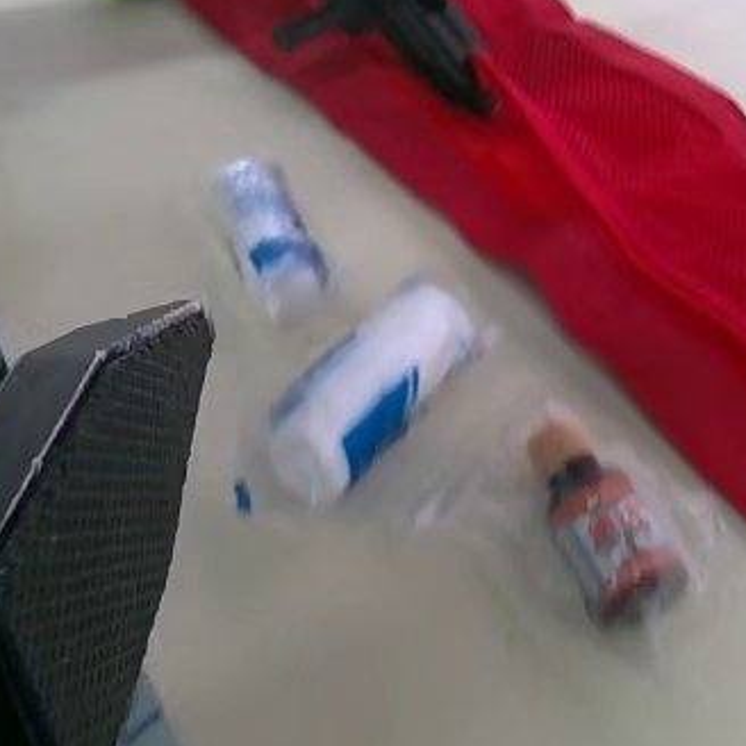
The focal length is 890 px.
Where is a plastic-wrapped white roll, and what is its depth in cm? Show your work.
Position in the image: (355, 396)
Edge pixels: (277, 479), (456, 300)
Size in the image = sqrt((456 - 277)^2 + (479 - 300)^2) = 253 px
Actual size: about 8.6 cm
Depth = focal length * actual size / size in the image = 890 * 8.6 / 253 = 30.3 cm
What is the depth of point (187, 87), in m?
0.40
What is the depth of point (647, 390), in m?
0.30
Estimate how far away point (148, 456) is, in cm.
8.2
